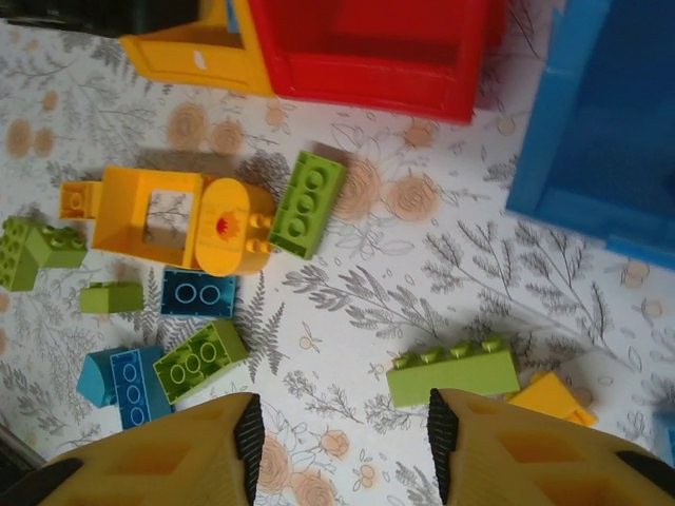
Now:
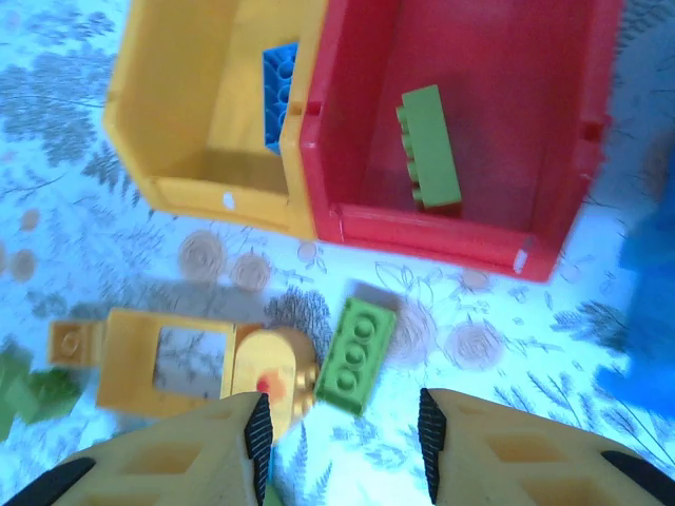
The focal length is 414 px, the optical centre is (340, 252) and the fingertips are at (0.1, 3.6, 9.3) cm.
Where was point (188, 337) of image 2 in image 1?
[172, 200]
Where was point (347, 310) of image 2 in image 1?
[302, 165]
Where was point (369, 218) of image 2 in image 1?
[313, 66]
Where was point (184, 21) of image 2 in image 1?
out of view
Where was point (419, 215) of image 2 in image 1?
[356, 58]
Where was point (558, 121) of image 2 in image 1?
out of view
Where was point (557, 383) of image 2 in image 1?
[483, 230]
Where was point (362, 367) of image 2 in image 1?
[311, 215]
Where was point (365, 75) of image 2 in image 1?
out of view
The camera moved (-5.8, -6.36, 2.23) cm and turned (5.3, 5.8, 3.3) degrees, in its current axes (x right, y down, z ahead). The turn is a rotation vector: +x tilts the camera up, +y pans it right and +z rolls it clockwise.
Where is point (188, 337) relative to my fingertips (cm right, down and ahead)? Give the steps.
In image 1: (172, 200)
Lens distortion: small
Without the rotation = (172, 200) rotated by (-5.3, -5.8, -3.3) degrees = (120, 248)
Shift in y = 248 - 337 = -89 px
Pixels from centre = 248 - 252 = -4 px
Depth = (focal length * move down - pixels from centre * move ahead) / shift = (414 * (-6.36) - (-4) * 2.23) / (-89) = (-2633.04 - (-8.92)) / (-89) = -2624.12 / (-89) = 29.5 cm
Right of the camera = (x - centre x) * depth / focal length = (188 - 340) * 29.5 / 414 = -10.8 cm
Down from the camera = (y - centre y) * depth / focal length = (337 - 252) * 29.5 / 414 = 6.1 cm
From the fingertips = (right, down, depth) - fingertips = (-10.8, 6.1, 29.5) - (0.1, 3.6, 9.3) = (-10.9, 2.5, 20.2) cm
Between the fingers? no
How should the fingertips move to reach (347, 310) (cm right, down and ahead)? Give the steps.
In image 1: (302, 165)
Lens distortion: small
Without the rotation = (302, 165) rotated by (-5.3, -5.8, -3.3) degrees = (256, 207)
Shift in y = 207 - 310 = -103 px
Pixels from centre = 207 - 252 = -45 px
Depth = (focal length * move down - pixels from centre * move ahead) / shift = (414 * (-6.36) - (-45) * 2.23) / (-103) = (-2633.04 - (-100.35)) / (-103) = -2532.69 / (-103) = 24.6 cm
Right of the camera = (x - centre x) * depth / focal length = (347 - 340) * 24.6 / 414 = 0.4 cm
Down from the camera = (y - centre y) * depth / focal length = (310 - 252) * 24.6 / 414 = 3.4 cm
From the fingertips = (right, down, depth) - fingertips = (0.4, 3.4, 24.6) - (0.1, 3.6, 9.3) = (0.3, -0.2, 15.3) cm
Between the fingers? no
